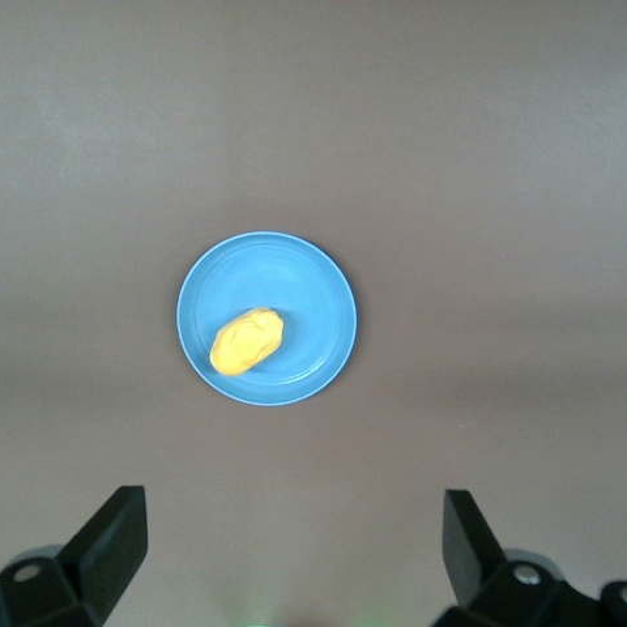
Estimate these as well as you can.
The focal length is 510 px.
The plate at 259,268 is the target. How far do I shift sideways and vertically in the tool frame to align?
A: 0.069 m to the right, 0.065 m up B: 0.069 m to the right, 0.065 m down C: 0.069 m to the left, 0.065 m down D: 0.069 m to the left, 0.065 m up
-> D
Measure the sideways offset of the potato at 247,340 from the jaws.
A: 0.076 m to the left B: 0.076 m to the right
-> A
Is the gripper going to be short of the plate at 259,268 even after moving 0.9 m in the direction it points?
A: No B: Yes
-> A
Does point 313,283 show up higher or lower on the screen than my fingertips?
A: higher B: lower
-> A
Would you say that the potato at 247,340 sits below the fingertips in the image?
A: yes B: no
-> B
